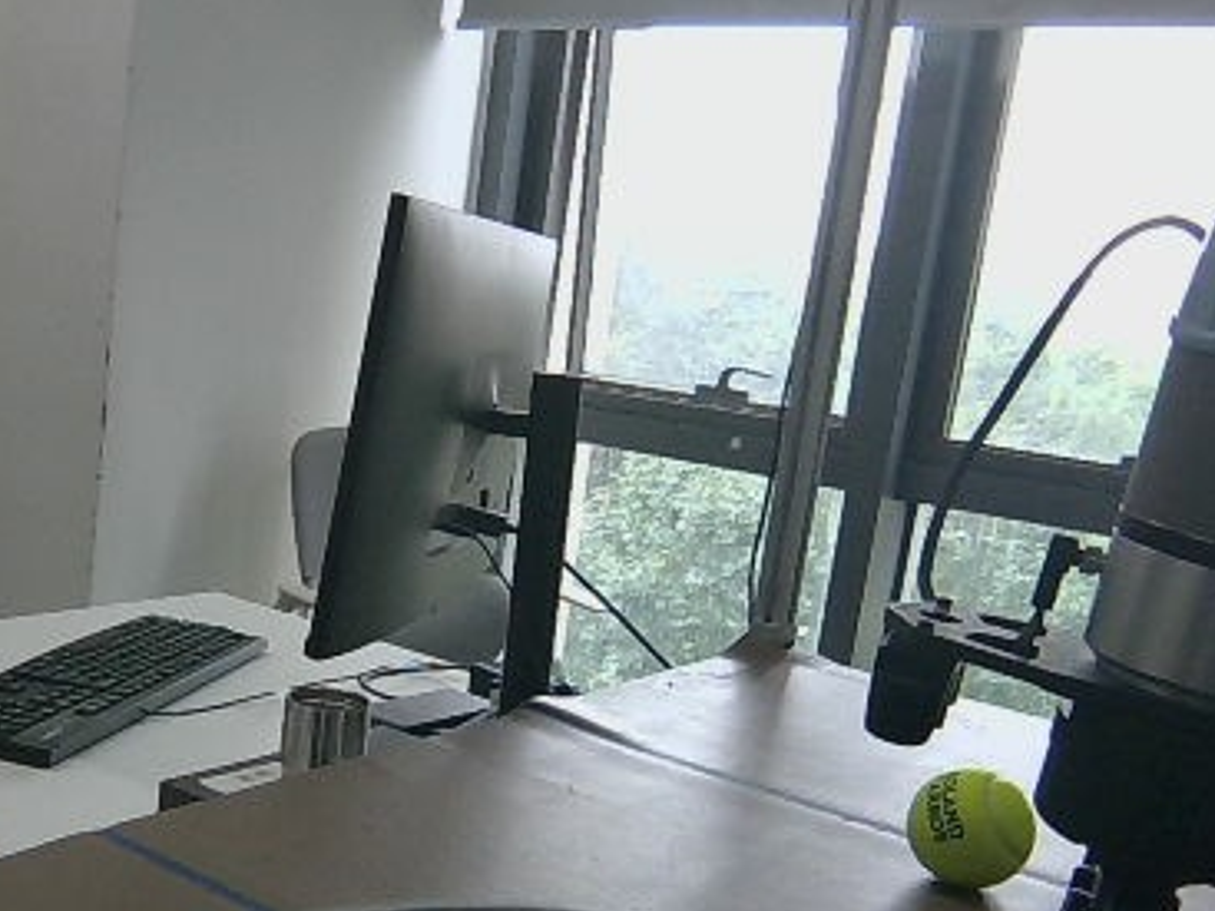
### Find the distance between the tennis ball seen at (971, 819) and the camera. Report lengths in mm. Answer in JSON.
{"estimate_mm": 834}

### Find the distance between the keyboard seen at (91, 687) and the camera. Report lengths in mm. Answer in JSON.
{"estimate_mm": 1350}

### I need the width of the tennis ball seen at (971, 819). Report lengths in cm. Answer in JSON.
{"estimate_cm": 6.5}

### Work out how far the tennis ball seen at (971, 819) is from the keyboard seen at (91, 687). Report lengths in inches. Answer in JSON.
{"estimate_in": 30.5}

